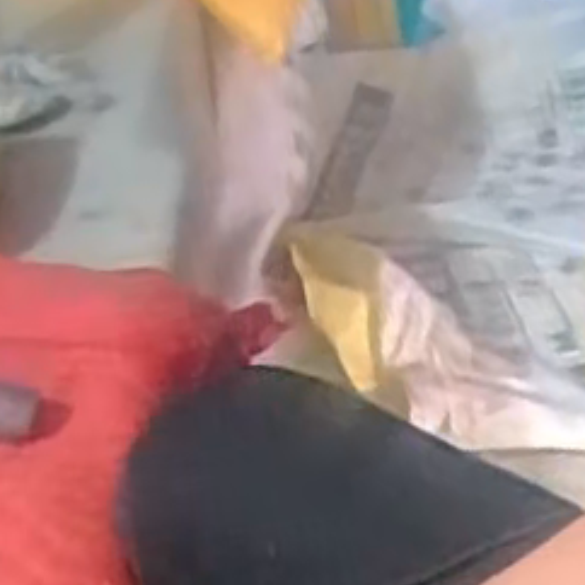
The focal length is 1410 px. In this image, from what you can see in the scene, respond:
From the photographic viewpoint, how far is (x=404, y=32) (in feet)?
6.10

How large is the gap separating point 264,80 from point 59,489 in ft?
2.52

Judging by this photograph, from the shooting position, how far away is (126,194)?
837 mm

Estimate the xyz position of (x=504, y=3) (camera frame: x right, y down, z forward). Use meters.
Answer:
(0.283, -0.386, 1.896)

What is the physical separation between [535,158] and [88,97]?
856 millimetres

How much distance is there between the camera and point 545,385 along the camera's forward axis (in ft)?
4.27

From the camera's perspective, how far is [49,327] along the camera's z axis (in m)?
0.68

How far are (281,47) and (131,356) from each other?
0.70 metres

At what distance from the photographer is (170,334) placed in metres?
0.69

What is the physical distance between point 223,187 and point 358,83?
1.556 ft

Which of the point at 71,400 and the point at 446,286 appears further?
the point at 446,286

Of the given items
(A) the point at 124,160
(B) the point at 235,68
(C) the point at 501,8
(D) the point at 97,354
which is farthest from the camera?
(C) the point at 501,8

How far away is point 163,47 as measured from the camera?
1.21 m

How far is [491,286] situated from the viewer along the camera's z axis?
1464 millimetres

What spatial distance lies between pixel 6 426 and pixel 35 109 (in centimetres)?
34.0

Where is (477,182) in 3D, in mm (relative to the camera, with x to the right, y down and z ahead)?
(207, -125, 1618)

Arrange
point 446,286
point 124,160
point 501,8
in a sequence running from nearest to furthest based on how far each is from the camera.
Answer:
point 124,160 → point 446,286 → point 501,8

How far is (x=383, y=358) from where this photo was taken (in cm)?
131.2

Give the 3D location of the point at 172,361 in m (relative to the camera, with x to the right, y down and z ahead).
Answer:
(-0.057, 0.033, 0.677)

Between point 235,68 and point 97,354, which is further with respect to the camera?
point 235,68

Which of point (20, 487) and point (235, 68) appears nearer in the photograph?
point (20, 487)

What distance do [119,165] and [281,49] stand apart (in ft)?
1.61

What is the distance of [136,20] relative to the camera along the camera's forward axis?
1.19 metres
